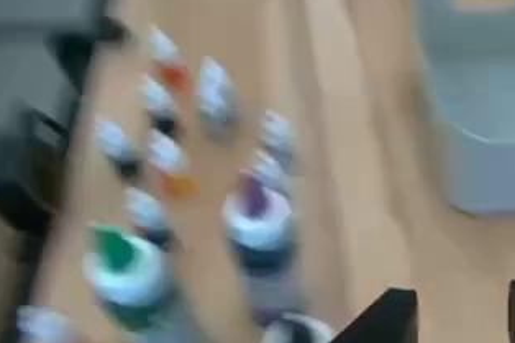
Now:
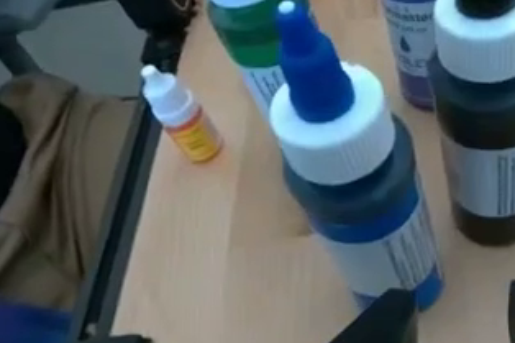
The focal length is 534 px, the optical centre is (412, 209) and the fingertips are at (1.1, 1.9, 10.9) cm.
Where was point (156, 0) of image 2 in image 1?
[32, 209]
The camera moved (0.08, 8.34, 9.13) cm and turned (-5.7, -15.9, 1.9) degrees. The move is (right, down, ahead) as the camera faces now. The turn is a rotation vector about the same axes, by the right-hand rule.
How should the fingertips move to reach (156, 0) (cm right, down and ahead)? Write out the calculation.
Match in image 1: (32, 209)
Lens distortion: small
With the camera's turn undone = (32, 209) rotated by (5.7, 15.9, -1.9) degrees = (221, 168)
Shift in y = 168 − 0 = 168 px
Pixels from centre = 168 − 209 = -41 px
Depth = (focal length × move down − pixels from centre × move ahead) ÷ shift = (534 × 8.34 − (-41) × 9.13) ÷ 168 = (4453.56 − (-374.33)) ÷ 168 = 4827.89 ÷ 168 = 28.7 cm
Right of the camera ≈ -13.9 cm
Down from the camera ≈ -11.3 cm
Offset = (right, down, depth) − fingertips = (-13.9, -11.3, 28.7) − (1.1, 1.9, 10.9) = (-15.0, -13.2, 17.8) cm
Between the fingers? no
